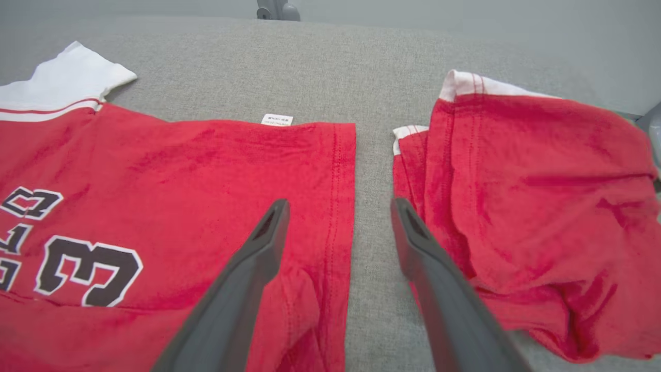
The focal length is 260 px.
<question>Could you tell me how far apart point (119,199) and point (551,276) really are? In metres, please. Reply in plain English.</question>
<answer>The distance is about 0.284 metres.</answer>
<question>What's the camera-distance offset of point (119,199) beyond point (537,240)? In metres, please. Reply in plain English.</question>
<answer>Roughly 0.055 metres farther from the camera.</answer>
<question>camera to point (479,83) distance pls
In metres, please. Reply in plain English.</question>
<answer>It's 0.164 metres away.</answer>
<question>Which one is closer up, point (587,86) or point (313,205)? Reply in plain English.</question>
<answer>The closer one is point (313,205).</answer>
<question>Distance from point (591,296) to point (313,205)? In metres, please. Reply in plain English.</question>
<answer>It comes to 0.169 metres.</answer>
<question>What depth would a depth sensor at the camera report for point (591,296)? In metres, please. Reply in plain English.</question>
<answer>I'd estimate 0.130 metres.</answer>
<question>does the camera sit more than 0.3 metres from point (551,276)</question>
<answer>No</answer>
